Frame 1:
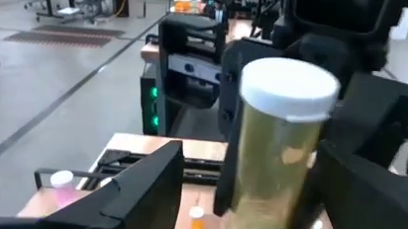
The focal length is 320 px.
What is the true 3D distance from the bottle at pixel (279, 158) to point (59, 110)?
~288.8 centimetres
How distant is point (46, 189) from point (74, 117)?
~228.8 centimetres
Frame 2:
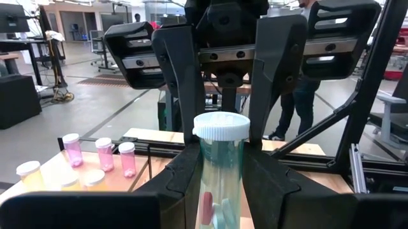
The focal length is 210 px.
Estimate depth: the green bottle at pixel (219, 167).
~10.0 centimetres
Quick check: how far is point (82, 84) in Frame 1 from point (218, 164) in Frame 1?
~271.9 centimetres
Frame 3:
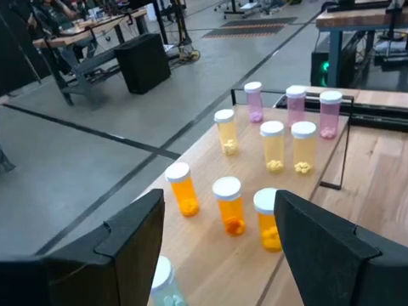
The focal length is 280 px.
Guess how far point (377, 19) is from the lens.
~130.2 centimetres
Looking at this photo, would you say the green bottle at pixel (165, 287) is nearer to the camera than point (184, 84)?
Yes
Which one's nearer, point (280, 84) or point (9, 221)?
Point (9, 221)
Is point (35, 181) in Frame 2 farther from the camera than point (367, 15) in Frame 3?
No
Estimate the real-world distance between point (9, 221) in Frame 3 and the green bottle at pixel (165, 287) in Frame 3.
~222.2 centimetres
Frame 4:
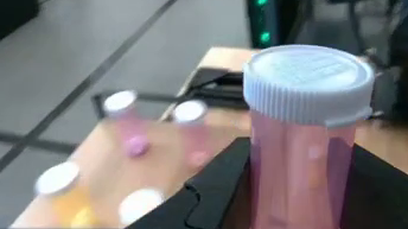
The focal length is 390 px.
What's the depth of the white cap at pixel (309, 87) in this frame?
~7.5 centimetres
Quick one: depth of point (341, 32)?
~217.8 centimetres
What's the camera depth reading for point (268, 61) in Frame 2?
~13.2 centimetres
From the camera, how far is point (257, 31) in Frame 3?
~427.6 centimetres
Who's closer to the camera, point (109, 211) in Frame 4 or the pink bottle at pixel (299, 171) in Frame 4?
The pink bottle at pixel (299, 171) in Frame 4
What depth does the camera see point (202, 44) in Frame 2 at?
~15.5 centimetres
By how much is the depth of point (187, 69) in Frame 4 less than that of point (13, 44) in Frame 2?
64.1 centimetres
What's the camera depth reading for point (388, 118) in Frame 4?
~53.6 centimetres
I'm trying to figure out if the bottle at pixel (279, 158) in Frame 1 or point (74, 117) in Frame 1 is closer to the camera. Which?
The bottle at pixel (279, 158) in Frame 1
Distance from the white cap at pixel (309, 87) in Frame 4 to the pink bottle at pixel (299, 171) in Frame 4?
~2.0 centimetres
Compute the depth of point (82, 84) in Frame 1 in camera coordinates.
~317.8 centimetres
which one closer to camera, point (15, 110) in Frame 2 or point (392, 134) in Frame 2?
Point (392, 134) in Frame 2
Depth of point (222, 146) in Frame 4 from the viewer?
~36.9 centimetres
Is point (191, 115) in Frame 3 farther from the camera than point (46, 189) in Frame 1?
Yes
